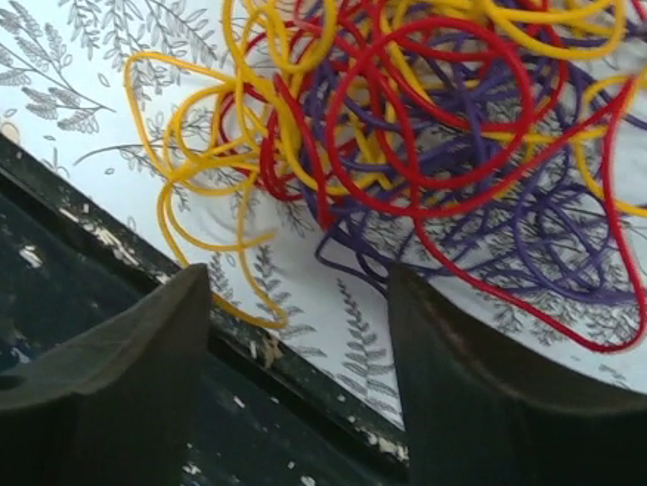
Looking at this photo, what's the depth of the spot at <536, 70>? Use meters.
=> 0.143
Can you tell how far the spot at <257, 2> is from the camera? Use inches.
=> 6.9
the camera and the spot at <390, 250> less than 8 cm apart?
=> no
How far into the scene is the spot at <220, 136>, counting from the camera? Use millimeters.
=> 193
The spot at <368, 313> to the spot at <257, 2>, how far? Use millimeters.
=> 106
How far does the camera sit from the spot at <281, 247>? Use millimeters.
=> 199
